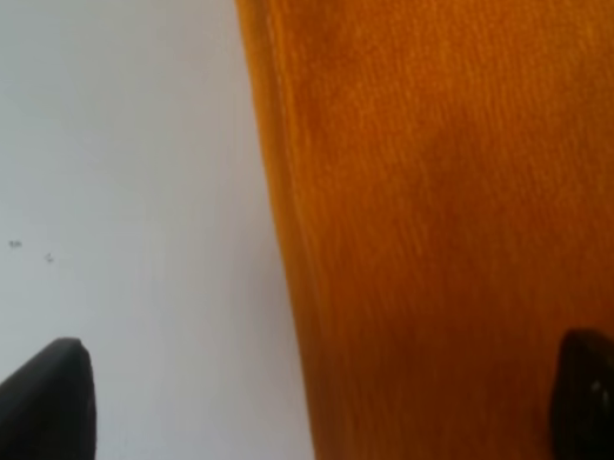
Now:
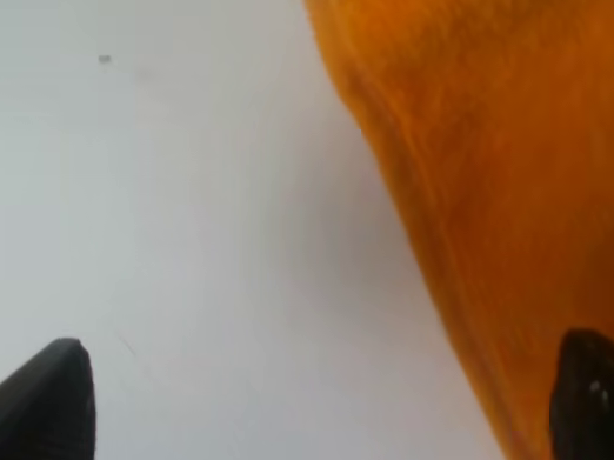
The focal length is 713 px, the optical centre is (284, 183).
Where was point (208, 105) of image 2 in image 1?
[112, 286]
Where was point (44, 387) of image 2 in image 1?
on the gripper
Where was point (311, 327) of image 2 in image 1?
out of view
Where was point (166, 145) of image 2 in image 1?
[67, 324]
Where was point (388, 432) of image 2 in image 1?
out of view
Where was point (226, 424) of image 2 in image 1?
out of view
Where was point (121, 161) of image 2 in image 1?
[19, 339]
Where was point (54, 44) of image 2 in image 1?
out of view
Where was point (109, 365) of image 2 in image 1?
out of view
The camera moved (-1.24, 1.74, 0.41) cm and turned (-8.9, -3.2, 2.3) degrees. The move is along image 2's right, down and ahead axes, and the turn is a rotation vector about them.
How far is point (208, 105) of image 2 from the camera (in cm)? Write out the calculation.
In image 1: (112, 286)
Lens distortion: small
With the camera's turn undone = (112, 286) rotated by (8.9, 3.2, -2.3) degrees = (157, 180)
Disparity in y = 180 - 105 = 75 px
Pixels from centre = 180 - 183 = -3 px
Depth = (focal length × move down - pixels from centre × move ahead) / disparity = (713 × 1.74 - (-3) × 0.41) / 75 = (1240.62 - (-1.23)) / 75 = 1241.85 / 75 = 16.6 cm
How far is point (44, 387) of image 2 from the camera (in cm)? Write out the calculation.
In image 1: it moves with the camera, so can't triangulate
Depth ≈ 9.2 cm
